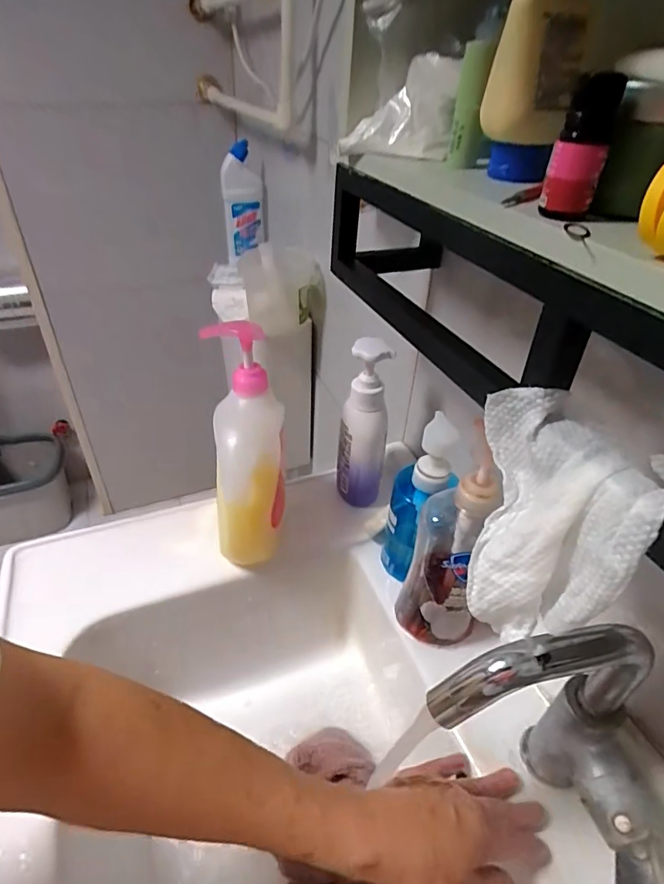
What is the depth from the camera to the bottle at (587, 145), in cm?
23.6
